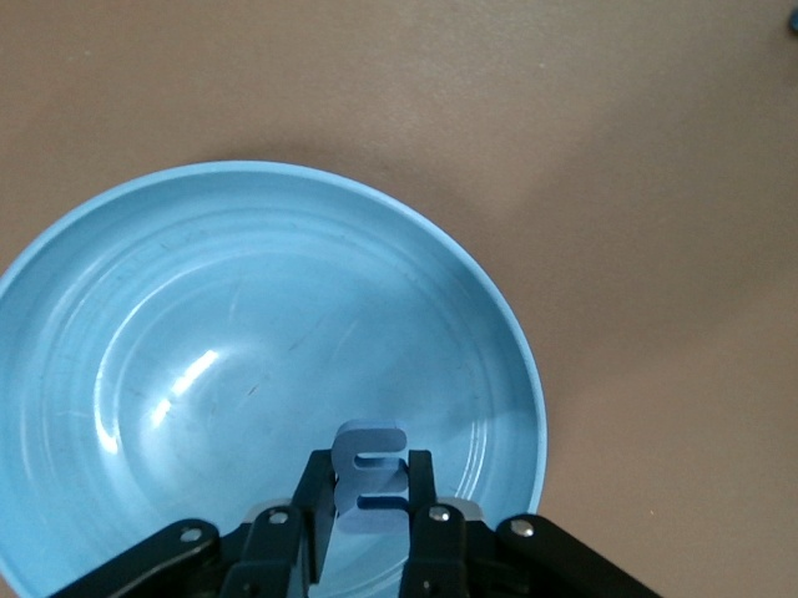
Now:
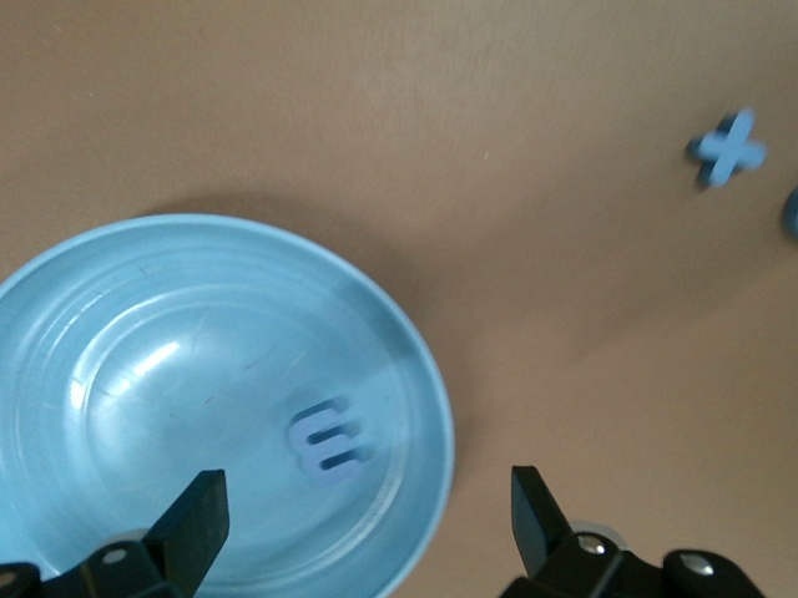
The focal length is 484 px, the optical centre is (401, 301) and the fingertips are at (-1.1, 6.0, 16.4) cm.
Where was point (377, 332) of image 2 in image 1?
[438, 287]
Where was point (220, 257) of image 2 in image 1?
[248, 220]
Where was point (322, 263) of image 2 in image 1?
[366, 207]
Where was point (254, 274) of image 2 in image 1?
[289, 236]
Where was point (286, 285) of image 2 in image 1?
[327, 245]
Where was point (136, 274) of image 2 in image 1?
[157, 251]
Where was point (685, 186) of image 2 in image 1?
[792, 64]
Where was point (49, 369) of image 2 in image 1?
[73, 372]
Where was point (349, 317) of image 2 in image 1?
[404, 273]
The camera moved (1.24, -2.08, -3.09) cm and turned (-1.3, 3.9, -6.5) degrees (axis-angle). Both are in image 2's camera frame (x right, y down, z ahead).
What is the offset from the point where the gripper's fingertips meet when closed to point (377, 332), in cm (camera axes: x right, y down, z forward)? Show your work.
In image 1: (438, 287)
Lens distortion: small
Corrected for the turn = (438, 287) rotated by (1.3, -3.9, 6.5) degrees = (407, 278)
Disparity in y = 278 - 332 = -54 px
Pixels from centre = 278 - 301 = -23 px
Depth = (focal length × move down - pixels from centre × move ahead) / disparity = (484 × (-2.08) - (-23) × (-3.09)) / (-54) = (-1006.72 - 71.07) / (-54) = -1077.79 / (-54) = 20.0 cm
Right of the camera = (x - centre x) × depth / focal length = (377 - 401) × 20.0 / 484 = -1.0 cm
Down from the camera = (y - centre y) × depth / focal length = (332 - 301) × 20.0 / 484 = 1.3 cm
Offset = (right, down, depth) - fingertips = (-1.0, 1.3, 20.0) - (-1.1, 6.0, 16.4) = (0.1, -4.7, 3.6) cm
Between the fingers? no
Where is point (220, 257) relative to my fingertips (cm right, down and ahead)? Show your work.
In image 1: (248, 220)
Lens distortion: small
Corrected for the turn = (248, 220) rotated by (1.3, -3.9, 6.5) degrees = (221, 187)
Disparity in y = 187 - 257 = -70 px
Pixels from centre = 187 - 301 = -114 px
Depth = (focal length × move down - pixels from centre × move ahead) / disparity = (484 × (-2.08) - (-114) × (-3.09)) / (-70) = (-1006.72 - 352.26) / (-70) = -1358.98 / (-70) = 19.4 cm
Right of the camera = (x - centre x) × depth / focal length = (220 - 401) × 19.4 / 484 = -7.3 cm
Down from the camera = (y - centre y) × depth / focal length = (257 - 301) × 19.4 / 484 = -1.8 cm
Offset = (right, down, depth) - fingertips = (-7.3, -1.8, 19.4) - (-1.1, 6.0, 16.4) = (-6.2, -7.8, 3.0) cm
Between the fingers? no
